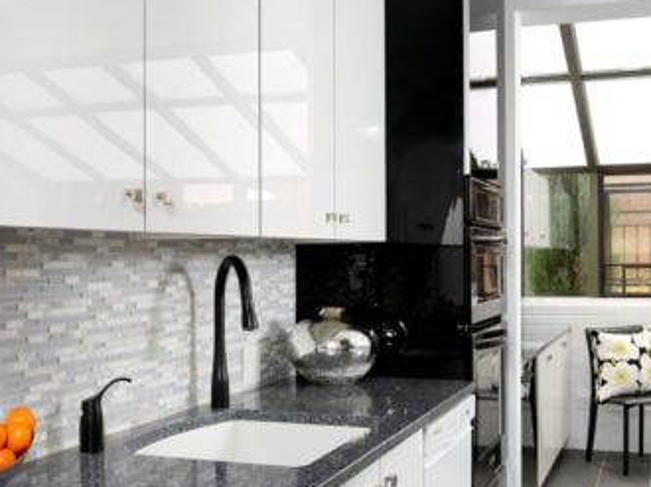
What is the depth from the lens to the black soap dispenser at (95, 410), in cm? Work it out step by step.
Edge pixels: (115, 376), (84, 453)
True size parallel to the image plane ~ 18.3 cm
Apparent size = sqrt((115 - 84)**2 + (453 - 376)**2) = 83 px
Focal length ~ 810 px
Depth = focal length * true size / apparent size = 810 * 18.3 / 83 = 178.6 cm
